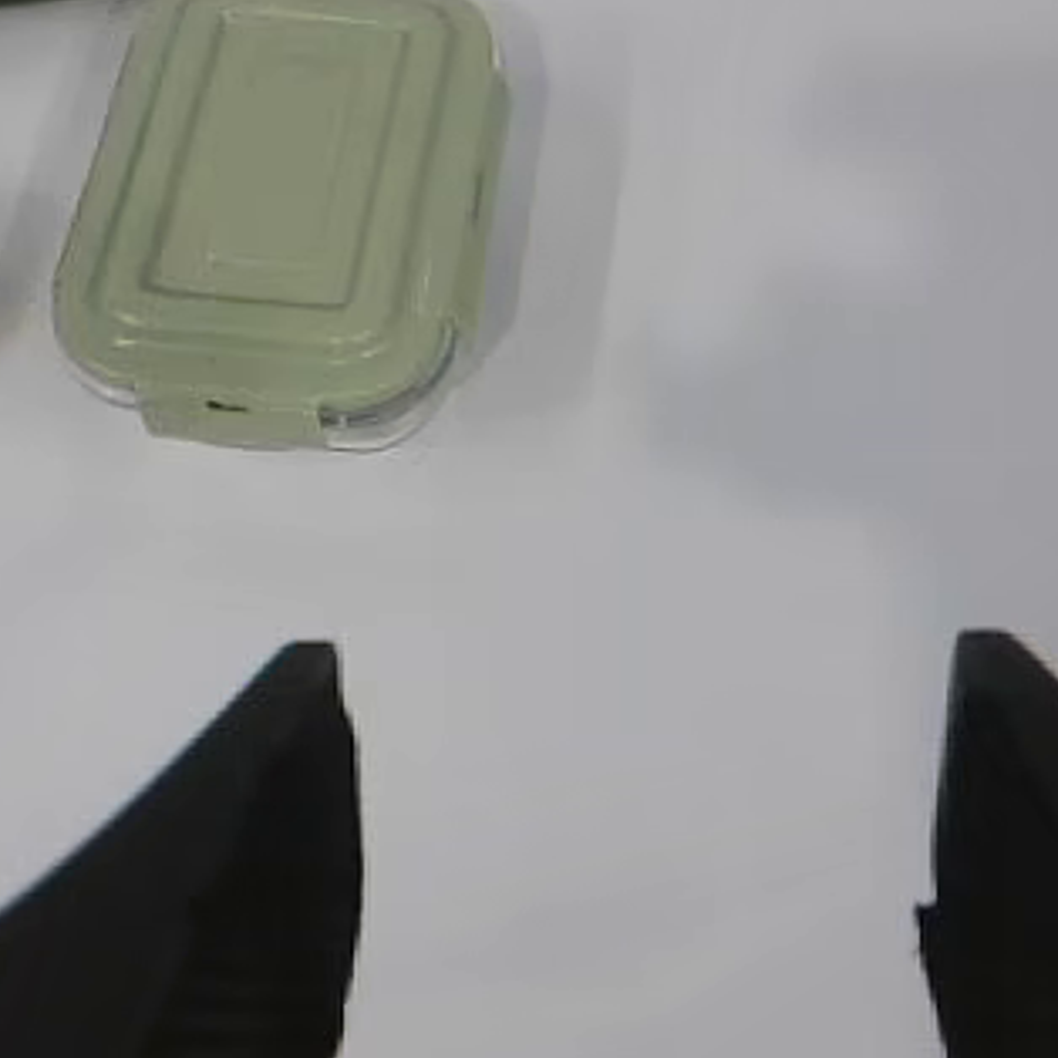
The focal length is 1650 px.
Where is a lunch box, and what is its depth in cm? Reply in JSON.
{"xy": [284, 197], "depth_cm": 43.8}
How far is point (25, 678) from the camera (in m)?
0.436
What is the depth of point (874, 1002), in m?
0.402
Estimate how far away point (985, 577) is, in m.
0.455
